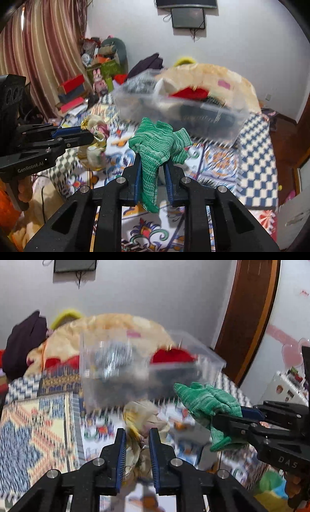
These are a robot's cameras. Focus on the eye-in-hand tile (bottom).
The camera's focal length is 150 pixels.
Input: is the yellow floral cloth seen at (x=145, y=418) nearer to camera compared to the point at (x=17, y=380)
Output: Yes
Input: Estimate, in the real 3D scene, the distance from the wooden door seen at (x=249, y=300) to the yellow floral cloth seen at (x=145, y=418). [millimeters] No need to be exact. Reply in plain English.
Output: Roughly 2356 mm.
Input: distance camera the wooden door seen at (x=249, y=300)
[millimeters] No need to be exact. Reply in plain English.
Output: Around 1595 mm.
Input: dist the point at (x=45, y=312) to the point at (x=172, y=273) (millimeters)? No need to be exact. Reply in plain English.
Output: Roughly 1446 mm in a straight line.
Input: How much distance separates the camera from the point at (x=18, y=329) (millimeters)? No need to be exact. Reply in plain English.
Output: I'd say 576 mm.
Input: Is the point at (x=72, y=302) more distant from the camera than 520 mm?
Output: Yes
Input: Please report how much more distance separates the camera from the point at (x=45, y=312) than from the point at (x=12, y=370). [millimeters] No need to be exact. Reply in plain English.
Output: Around 568 mm deeper.
